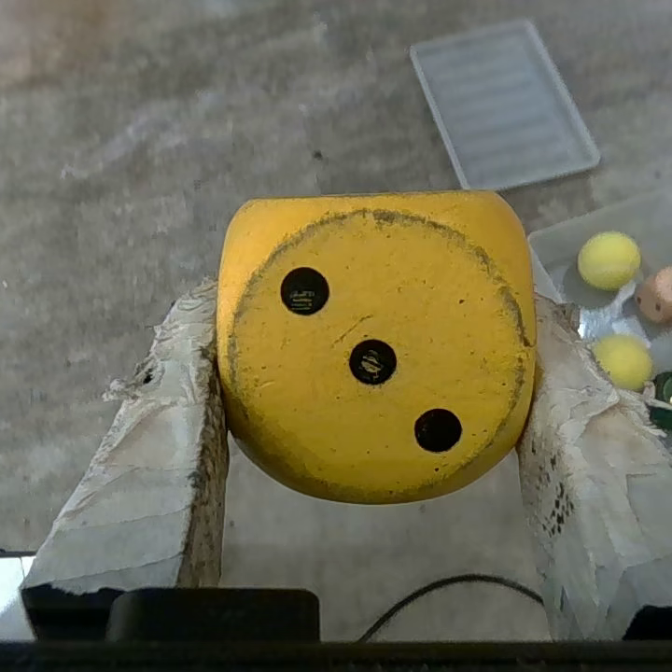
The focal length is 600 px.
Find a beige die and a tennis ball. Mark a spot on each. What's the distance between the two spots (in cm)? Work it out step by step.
Beige die: pixel (668, 292), depth ~ 64.1 cm
Tennis ball: pixel (609, 255), depth ~ 65.6 cm
Gap in the image plane ~ 7.0 cm
Depth gap = 65.6 - 64.1 = 1.5 cm
Distance = sqrt(gap in the image plane**2 + depth gap**2) = sqrt(7.0**2 + 1.5**2) = 7.2 cm
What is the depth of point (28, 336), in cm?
75.5
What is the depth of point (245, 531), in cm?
64.4
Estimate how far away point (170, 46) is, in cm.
91.6
